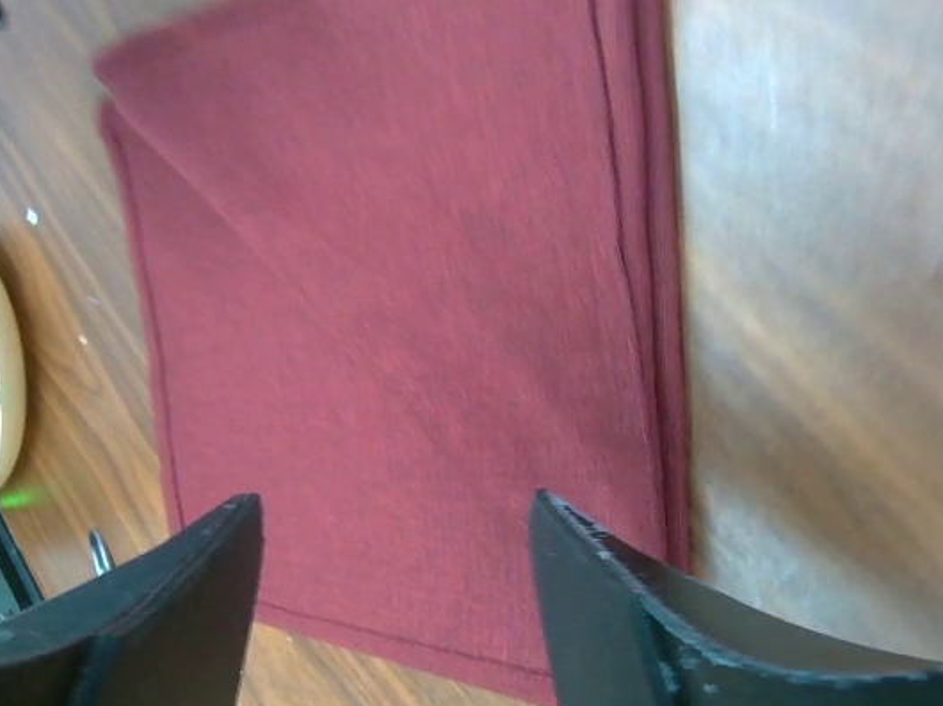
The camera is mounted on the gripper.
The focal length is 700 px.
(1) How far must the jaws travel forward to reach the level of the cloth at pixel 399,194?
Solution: 12.8 cm
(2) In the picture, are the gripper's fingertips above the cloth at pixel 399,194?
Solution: no
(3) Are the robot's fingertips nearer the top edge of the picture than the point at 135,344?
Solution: no
